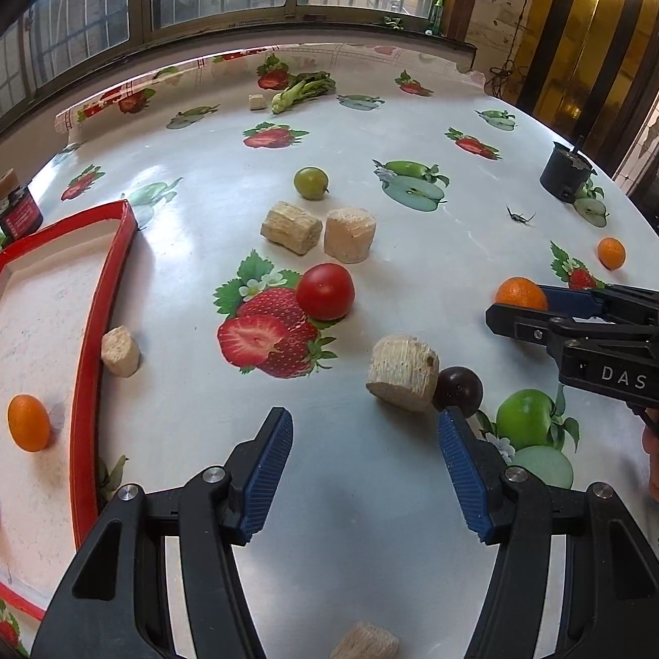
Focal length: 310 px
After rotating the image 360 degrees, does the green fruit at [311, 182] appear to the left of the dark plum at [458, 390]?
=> Yes.
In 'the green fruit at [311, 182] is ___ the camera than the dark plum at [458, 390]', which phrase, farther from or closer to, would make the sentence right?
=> Farther from.
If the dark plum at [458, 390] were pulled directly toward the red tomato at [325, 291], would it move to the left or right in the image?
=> Left.
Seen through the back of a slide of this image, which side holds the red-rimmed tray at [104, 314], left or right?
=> Right.
